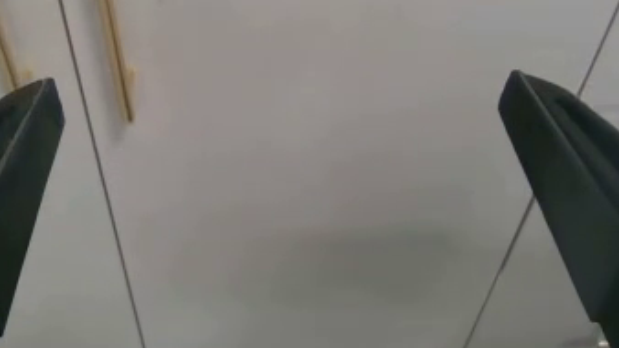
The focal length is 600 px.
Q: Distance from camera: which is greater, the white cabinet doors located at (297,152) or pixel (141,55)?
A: The white cabinet doors located at (297,152) is more distant.
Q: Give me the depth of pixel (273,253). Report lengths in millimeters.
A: Its depth is about 611 mm.
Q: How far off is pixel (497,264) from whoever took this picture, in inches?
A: 26 in or so.
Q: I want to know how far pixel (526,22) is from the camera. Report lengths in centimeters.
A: That's 42 cm.
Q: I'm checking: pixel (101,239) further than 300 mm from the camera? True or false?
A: true
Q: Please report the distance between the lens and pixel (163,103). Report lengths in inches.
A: It's 18 in away.
